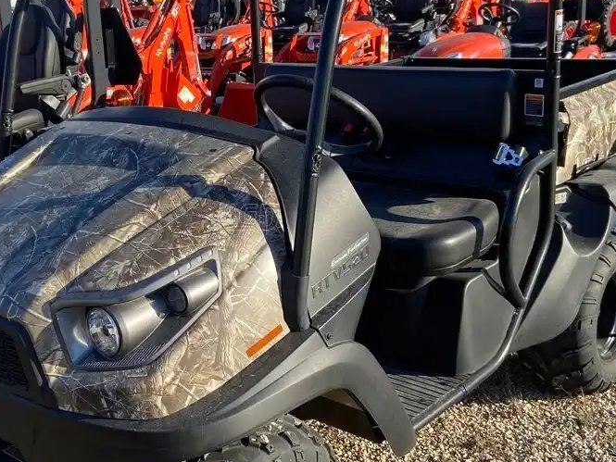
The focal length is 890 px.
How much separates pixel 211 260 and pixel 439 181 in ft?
4.72

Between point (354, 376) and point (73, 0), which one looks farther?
point (73, 0)

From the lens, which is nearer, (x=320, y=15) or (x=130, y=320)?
(x=130, y=320)

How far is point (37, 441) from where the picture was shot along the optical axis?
200cm

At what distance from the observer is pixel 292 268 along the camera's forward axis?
2151 millimetres

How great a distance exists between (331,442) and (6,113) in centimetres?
164

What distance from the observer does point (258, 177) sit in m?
2.26

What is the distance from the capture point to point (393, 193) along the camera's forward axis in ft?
10.9

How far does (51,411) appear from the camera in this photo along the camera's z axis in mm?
1952

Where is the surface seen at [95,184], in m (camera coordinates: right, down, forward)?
(-0.56, -0.12, 2.33)

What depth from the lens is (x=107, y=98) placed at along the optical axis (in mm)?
6079

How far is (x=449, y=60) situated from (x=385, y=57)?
5.31 m

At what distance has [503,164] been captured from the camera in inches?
122

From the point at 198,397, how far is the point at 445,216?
1.27 meters

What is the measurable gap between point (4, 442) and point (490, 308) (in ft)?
5.06

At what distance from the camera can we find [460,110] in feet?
10.8

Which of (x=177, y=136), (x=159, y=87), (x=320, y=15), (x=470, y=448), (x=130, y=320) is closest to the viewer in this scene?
(x=130, y=320)

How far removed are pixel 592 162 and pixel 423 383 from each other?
1.47m

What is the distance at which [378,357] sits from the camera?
2.97 metres

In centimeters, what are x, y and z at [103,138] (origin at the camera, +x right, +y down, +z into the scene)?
(-58, -26, 250)

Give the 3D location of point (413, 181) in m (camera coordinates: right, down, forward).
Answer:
(0.39, -0.19, 3.35)

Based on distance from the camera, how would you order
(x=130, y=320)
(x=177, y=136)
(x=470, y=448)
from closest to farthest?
(x=130, y=320)
(x=177, y=136)
(x=470, y=448)

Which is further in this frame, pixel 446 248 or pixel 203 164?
pixel 446 248
